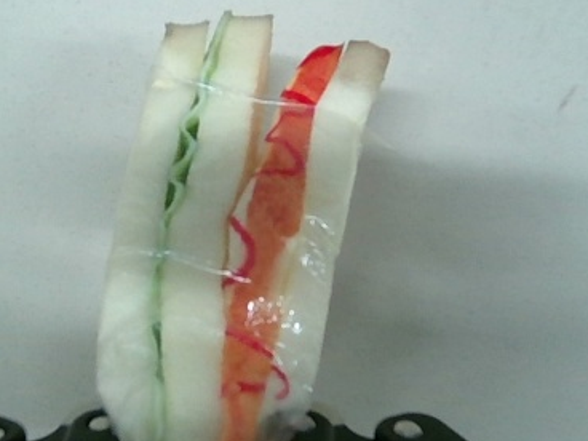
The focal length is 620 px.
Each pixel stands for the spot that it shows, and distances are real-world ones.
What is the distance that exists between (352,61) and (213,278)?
0.054 metres

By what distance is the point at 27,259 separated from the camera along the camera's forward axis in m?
0.216

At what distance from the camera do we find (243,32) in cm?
12.8

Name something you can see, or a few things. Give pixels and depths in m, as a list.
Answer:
- wrapped sandwich [230,266]: 0.116 m
- tray [574,186]: 0.218 m

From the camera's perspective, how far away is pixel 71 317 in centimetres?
22.2

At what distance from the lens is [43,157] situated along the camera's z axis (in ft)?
0.679

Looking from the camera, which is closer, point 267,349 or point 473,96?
point 267,349

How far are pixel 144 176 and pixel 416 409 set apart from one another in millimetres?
160

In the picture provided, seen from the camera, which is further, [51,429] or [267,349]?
[51,429]

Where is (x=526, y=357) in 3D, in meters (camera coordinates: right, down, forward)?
(0.084, 0.049, 0.234)

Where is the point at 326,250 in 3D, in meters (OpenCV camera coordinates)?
(0.006, 0.005, 0.119)

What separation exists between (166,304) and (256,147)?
34 mm

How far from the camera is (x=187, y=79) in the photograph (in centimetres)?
12.5

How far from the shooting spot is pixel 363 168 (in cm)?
21.3

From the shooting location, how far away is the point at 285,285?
11.6cm

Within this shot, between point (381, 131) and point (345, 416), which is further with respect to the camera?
point (345, 416)

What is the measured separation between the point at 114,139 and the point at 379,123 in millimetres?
90

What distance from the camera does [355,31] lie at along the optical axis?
0.201m
